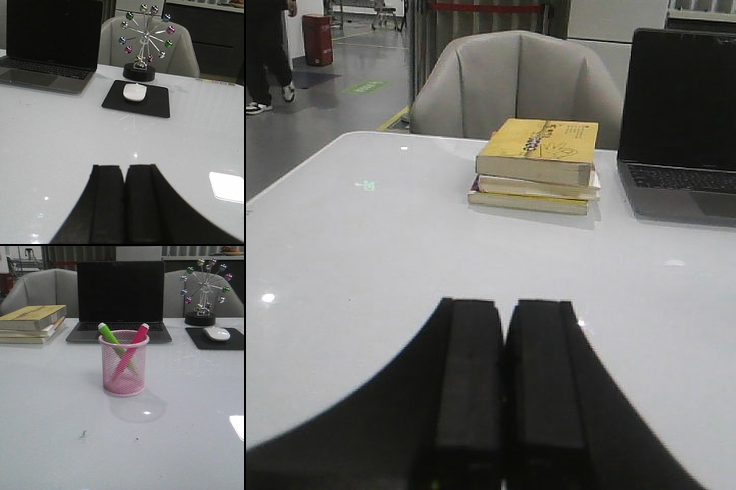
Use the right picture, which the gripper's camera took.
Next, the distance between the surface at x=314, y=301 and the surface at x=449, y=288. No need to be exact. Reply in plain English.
approx 12 centimeters
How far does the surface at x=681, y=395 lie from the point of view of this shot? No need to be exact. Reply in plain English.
The camera is 36 centimeters from the surface at x=681, y=395.
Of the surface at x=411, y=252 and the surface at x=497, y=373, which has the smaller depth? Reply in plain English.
That's the surface at x=497, y=373.
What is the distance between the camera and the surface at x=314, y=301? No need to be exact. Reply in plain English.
About 44 centimeters from the camera.
